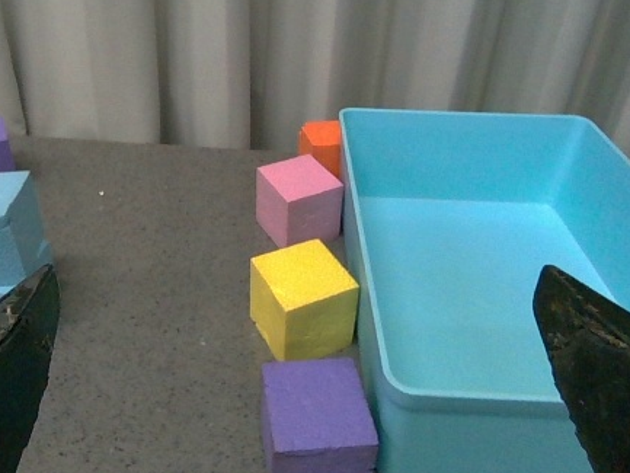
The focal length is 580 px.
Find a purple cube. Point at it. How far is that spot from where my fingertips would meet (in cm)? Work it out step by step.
Where the fingertips would meet: at (283, 281), depth ≈ 10.0 cm
Purple cube: at (319, 431), depth ≈ 31.4 cm
Forward = object depth - fingertip depth = 31.4 - 10.0 = 21.4 cm
Right of the fingertips ≈ 3.6 cm
Down from the fingertips ≈ 13.0 cm
Total distance = √(forward² + right² + down²) = √(21.4² + 3.6² + 13.0²) = 25.3 cm
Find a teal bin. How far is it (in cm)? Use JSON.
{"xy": [464, 201], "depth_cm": 61.1}
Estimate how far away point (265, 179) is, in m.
0.532
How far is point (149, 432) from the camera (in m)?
0.379
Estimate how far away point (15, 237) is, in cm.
39.6
